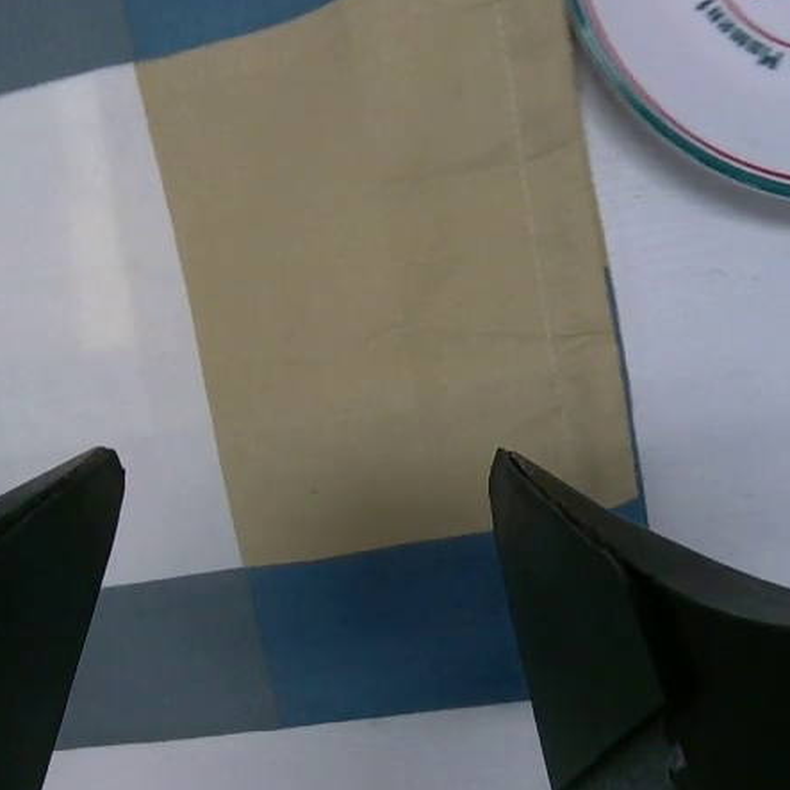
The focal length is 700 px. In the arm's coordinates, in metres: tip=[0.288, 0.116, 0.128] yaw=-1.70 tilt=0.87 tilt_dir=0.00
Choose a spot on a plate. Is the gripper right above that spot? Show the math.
Plate: pixel (758, 57)
Spot straight below the gripper: (362, 426)
Offset right in the picture ~ 0.136 m
Offset up in the picture ~ 0.130 m
Picture right, in the arm's axes = (cos(yaw), sin(yaw)) = (cos(-1.70), sin(-1.70)) = (-0.129, -0.992)
Picture up, in the arm's axes = (-sin(yaw), cos(yaw)) = (0.992, -0.129)
Move = offset right * picture right + offset up * picture up = 0.136 * (-0.129, -0.992) + 0.130 * (0.992, -0.129) = (0.111, -0.152) m
Goal = tip + move = (0.288, 0.116) + (0.111, -0.152) = (0.399, -0.036) m
Distance to move = sqrt(0.111**2 + (-0.152)**2) = 0.188 m
Lined up (within 0.02 m)? 0.188 >= 0.02, so no
